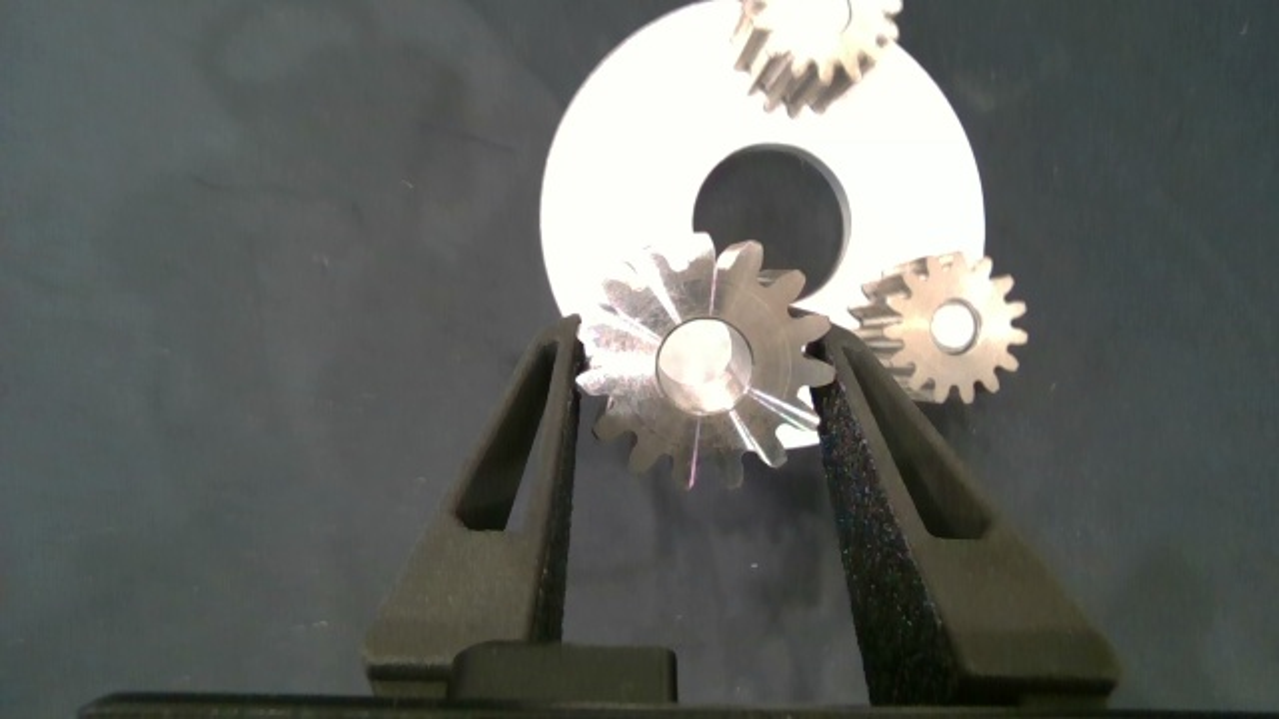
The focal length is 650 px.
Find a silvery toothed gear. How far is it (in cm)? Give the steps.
Pixel: (694, 338)
Edges: (699, 234), (709, 464)
Apparent size = sqrt((709 - 699)^2 + (464 - 234)^2) = 230 px
Physical size ≈ 3.8 cm
Depth = focal length * physical size / apparent size = 650 * 3.8 / 230 = 10.7 cm
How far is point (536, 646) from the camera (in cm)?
6.2
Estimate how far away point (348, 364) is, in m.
0.194
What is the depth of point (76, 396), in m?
0.187
